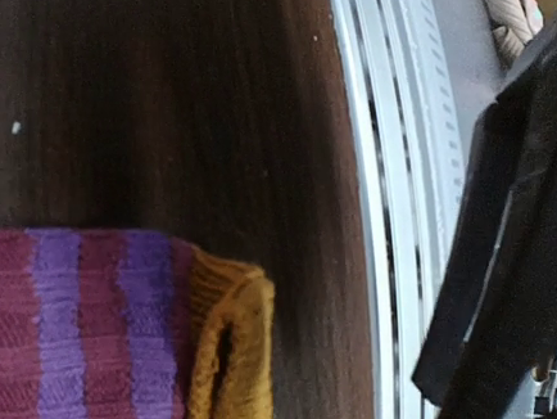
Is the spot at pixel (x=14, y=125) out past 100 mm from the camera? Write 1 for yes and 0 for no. 0
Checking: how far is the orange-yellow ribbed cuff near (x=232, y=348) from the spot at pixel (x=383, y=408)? Around 108 mm
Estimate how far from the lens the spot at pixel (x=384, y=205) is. Around 173 mm
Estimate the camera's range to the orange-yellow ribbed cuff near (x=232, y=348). Around 85 mm
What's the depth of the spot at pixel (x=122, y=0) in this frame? Around 90 mm
